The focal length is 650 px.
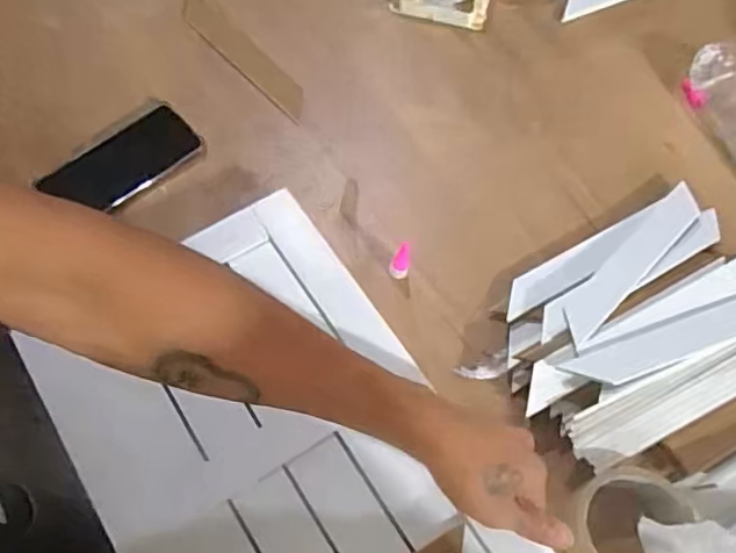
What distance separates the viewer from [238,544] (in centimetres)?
48.0

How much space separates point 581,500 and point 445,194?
1.081 ft

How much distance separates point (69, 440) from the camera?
49.9 cm

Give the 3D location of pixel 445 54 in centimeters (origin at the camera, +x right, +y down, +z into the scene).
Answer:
(8.8, -25.3, 77.6)

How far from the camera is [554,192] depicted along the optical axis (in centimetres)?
69.1

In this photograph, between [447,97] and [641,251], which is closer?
[641,251]

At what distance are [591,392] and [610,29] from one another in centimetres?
47.5

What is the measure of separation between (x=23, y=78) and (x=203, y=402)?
46.9 cm

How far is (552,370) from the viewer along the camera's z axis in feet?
1.813

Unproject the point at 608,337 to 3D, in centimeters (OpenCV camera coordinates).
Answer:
(20.7, 5.4, 56.2)

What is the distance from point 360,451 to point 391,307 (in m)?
0.160

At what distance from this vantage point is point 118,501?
488mm

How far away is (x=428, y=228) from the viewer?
66.6 centimetres

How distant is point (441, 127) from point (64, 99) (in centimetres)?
41.8

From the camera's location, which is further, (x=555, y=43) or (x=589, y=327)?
(x=555, y=43)

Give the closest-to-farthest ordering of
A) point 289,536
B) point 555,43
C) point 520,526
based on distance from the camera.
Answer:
point 520,526
point 289,536
point 555,43

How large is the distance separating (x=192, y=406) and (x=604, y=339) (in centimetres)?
35.2

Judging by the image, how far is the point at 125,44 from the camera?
0.774m

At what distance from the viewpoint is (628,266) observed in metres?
0.610

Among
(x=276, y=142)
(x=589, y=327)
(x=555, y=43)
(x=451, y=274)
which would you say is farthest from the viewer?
(x=555, y=43)

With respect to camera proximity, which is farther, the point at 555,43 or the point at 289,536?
the point at 555,43

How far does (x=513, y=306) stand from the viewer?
0.616 metres

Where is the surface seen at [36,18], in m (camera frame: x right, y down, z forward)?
(-0.390, -0.301, 0.792)
